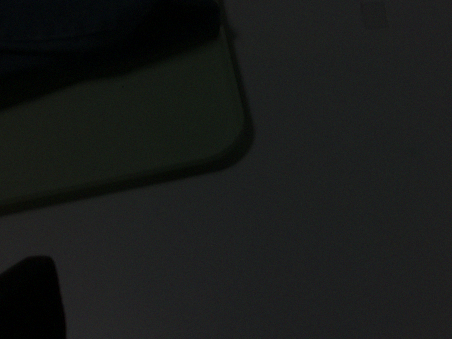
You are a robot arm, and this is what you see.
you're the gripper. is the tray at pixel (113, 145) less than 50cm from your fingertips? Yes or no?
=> yes
